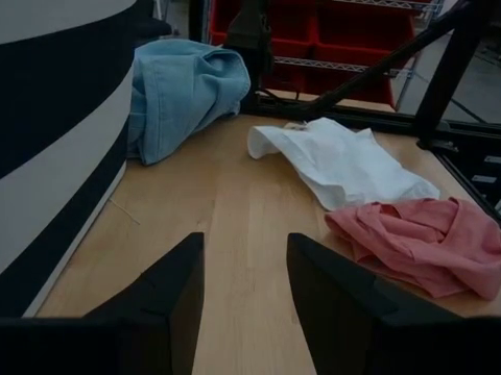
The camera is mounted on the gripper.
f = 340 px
Sideways move to line up with the pink garment at pixel (427, 241), please. Report lengths in centimetres. No need to be exact. Answer: 21cm right to line up with the pink garment at pixel (427, 241).
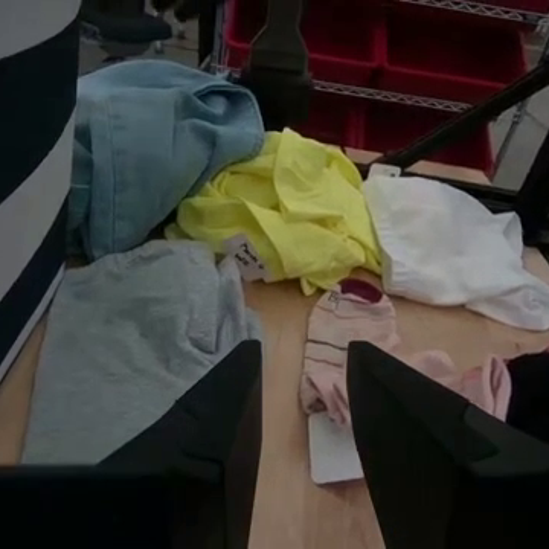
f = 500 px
Sideways move to line up with the grey garment at pixel (153, 317), please. Report lengths in centimetres. No need to be exact. Answer: 10cm left to line up with the grey garment at pixel (153, 317).
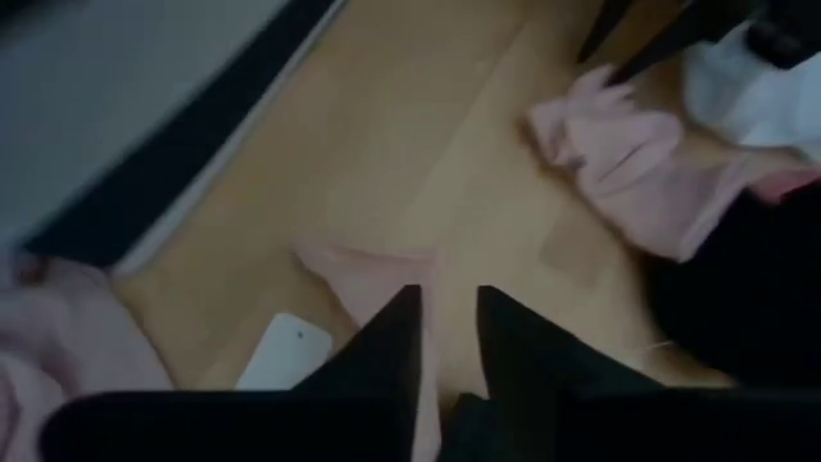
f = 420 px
Sideways move to line up with the pale pink garment at pixel (366, 276), please. Report lengths in centimetres. No need to be exact. Answer: 4cm left to line up with the pale pink garment at pixel (366, 276).
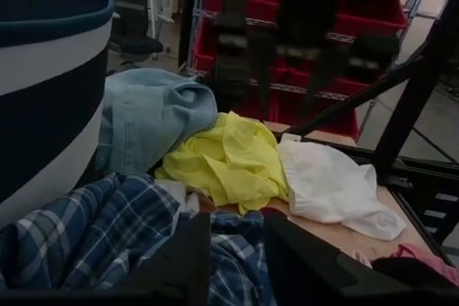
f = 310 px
Sideways move to line up with the grey garment at pixel (159, 105), please. Report lengths in centimetres. No need to be exact. Answer: 9cm left to line up with the grey garment at pixel (159, 105).
